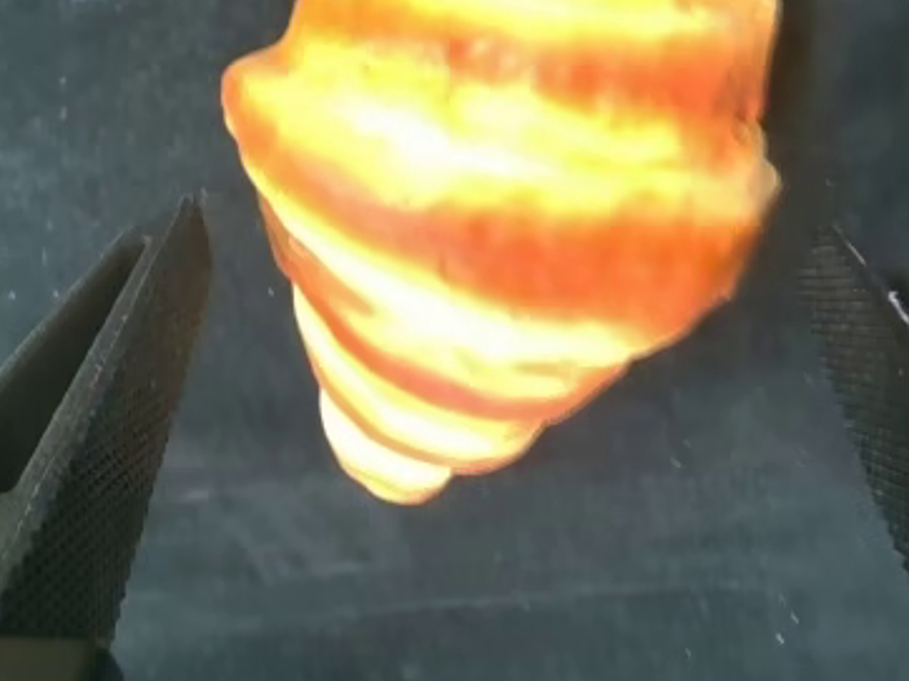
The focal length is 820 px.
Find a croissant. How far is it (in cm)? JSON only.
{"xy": [510, 141], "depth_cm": 9.9}
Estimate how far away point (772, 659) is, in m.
0.235
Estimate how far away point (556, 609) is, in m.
0.234
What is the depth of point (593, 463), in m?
0.194
